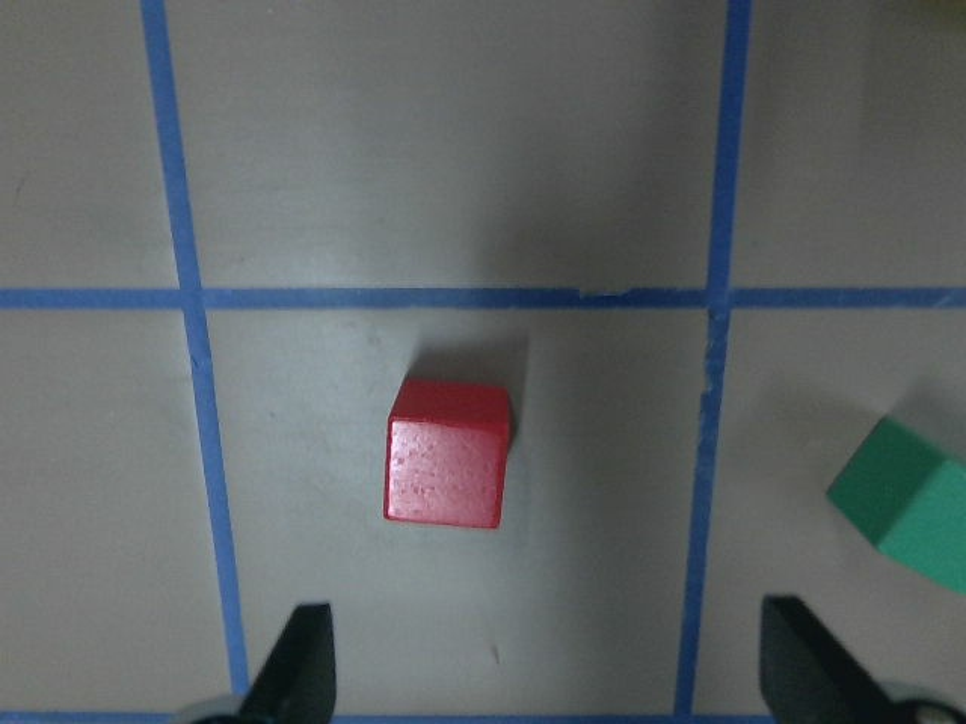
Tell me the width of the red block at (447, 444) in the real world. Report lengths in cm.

Maybe 5.2 centimetres.

